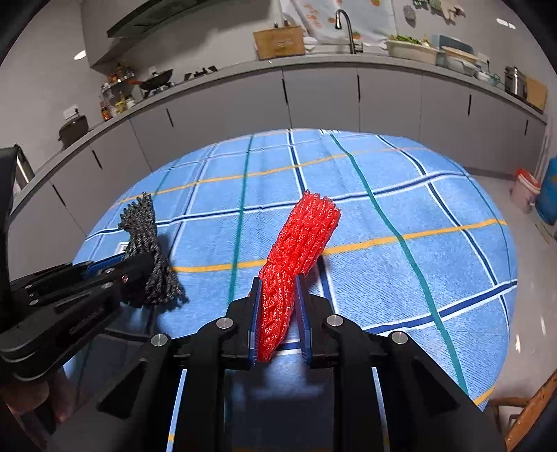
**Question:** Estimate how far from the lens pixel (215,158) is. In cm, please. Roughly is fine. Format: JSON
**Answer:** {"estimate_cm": 37}

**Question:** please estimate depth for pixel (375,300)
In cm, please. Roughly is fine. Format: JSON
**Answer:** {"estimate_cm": 14}

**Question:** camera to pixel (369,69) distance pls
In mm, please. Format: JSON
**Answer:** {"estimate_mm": 876}

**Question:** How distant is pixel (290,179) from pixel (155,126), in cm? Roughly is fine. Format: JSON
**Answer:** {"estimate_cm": 156}

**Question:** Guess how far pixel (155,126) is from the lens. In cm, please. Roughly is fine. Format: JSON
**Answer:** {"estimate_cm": 131}

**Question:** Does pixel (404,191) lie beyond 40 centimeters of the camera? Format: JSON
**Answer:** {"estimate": false}

